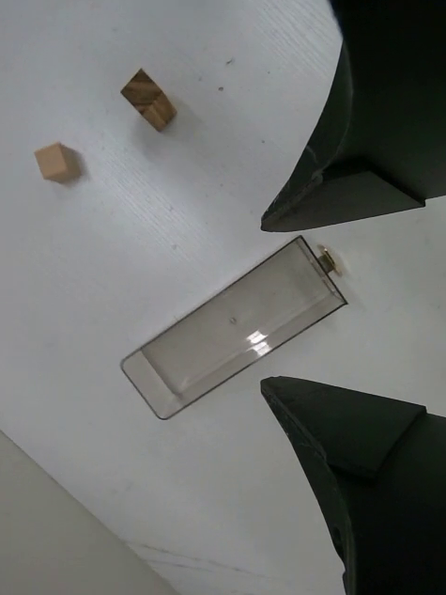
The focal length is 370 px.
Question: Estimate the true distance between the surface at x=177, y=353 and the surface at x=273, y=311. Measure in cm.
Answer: 12.4 cm

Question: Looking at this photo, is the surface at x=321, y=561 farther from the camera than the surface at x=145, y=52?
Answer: yes

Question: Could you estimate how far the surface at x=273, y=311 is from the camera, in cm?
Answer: 41.4 cm

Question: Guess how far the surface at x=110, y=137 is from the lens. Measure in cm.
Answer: 40.2 cm

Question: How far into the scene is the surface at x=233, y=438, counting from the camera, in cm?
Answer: 44.2 cm

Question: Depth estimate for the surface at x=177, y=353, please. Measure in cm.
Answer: 43.4 cm

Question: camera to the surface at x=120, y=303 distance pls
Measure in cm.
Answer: 43.1 cm

